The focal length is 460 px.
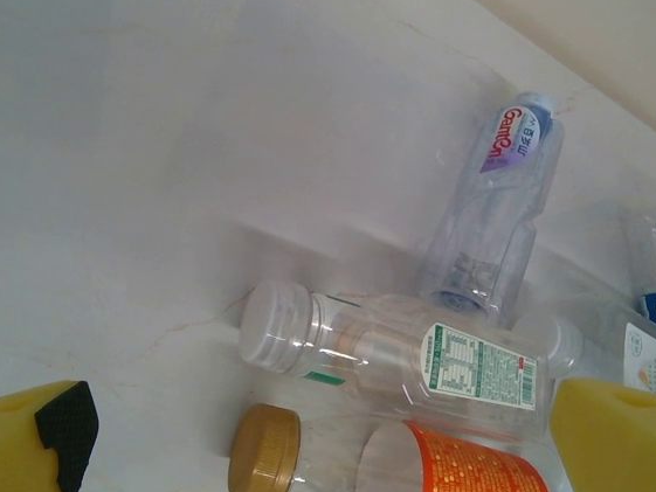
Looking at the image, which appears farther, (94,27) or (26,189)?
(94,27)

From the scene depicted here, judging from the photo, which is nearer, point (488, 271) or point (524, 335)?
point (488, 271)

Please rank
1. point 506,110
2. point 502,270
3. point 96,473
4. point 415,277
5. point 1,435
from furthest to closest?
1. point 506,110
2. point 415,277
3. point 502,270
4. point 96,473
5. point 1,435

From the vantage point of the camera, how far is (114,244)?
209 millimetres

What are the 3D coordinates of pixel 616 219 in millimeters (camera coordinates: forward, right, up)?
(418, 260, 24)

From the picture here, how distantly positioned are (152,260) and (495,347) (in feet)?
0.569

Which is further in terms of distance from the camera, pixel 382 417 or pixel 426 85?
pixel 426 85

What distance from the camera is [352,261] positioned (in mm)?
271

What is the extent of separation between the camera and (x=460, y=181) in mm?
306

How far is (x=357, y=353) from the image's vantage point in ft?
0.683

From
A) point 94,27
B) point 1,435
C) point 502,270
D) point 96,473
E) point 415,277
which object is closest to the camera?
point 1,435

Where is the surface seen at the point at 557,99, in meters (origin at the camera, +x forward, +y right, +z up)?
(0.413, 0.206, 0.132)

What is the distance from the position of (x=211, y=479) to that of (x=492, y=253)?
0.188 metres

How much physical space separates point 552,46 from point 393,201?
10.20 inches

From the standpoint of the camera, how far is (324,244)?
0.865ft

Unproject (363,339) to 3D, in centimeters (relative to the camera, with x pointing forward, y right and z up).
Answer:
(21.0, 1.6, -4.2)

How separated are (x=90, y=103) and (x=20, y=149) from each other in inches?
1.53

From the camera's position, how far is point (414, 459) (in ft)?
0.672

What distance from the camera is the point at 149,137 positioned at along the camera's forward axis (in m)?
0.227

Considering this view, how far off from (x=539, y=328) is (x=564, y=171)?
0.170 meters

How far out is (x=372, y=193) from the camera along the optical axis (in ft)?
0.947

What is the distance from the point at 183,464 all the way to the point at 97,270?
0.310ft

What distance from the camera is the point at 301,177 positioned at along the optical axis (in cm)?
26.6
